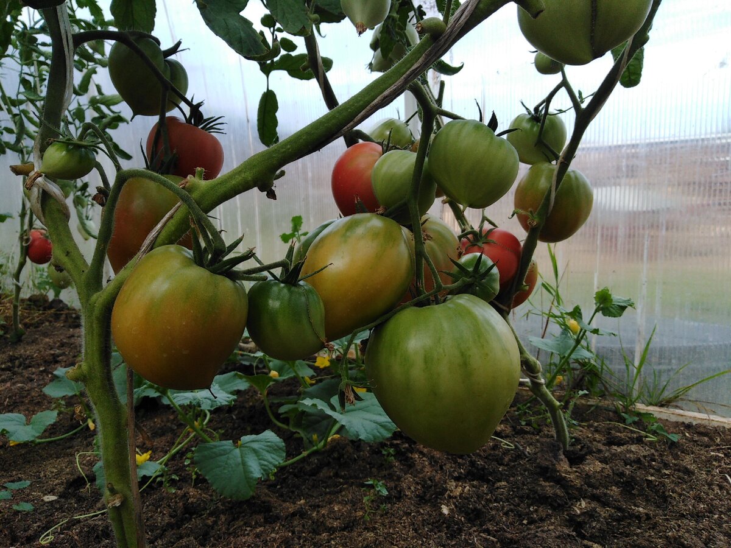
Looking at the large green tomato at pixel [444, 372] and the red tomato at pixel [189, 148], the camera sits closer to the large green tomato.
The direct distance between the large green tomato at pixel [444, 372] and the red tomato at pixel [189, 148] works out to 274 mm.
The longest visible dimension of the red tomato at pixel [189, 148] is 63 mm.
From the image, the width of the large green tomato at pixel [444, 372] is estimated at 96 mm.
